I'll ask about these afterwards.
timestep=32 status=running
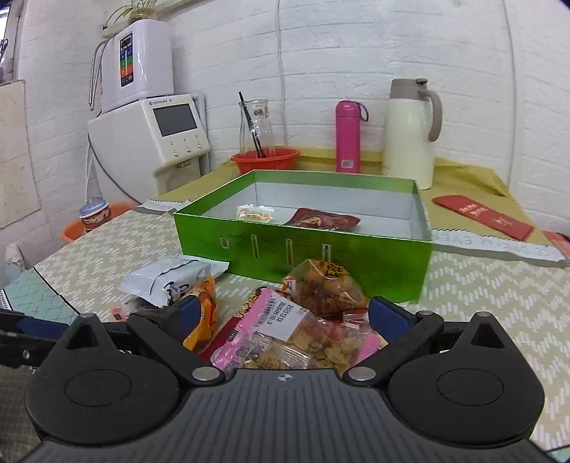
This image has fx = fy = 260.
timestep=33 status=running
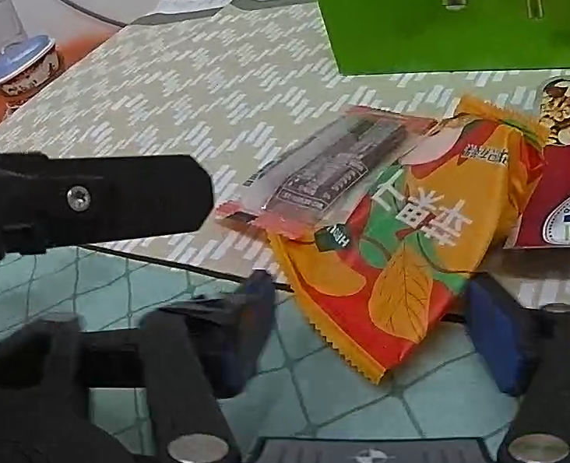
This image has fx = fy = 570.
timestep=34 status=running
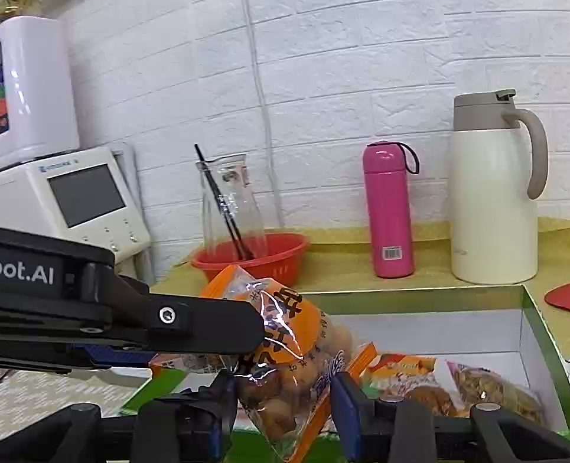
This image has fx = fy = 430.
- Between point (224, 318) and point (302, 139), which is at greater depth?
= point (302, 139)
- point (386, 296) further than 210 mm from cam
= Yes
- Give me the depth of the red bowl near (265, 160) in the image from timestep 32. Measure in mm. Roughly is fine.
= 611
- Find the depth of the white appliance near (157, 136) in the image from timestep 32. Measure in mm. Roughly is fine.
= 658
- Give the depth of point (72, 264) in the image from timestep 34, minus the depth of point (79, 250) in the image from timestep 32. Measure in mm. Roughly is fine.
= -276
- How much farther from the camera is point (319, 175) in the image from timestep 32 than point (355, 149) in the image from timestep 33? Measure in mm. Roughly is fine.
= 193
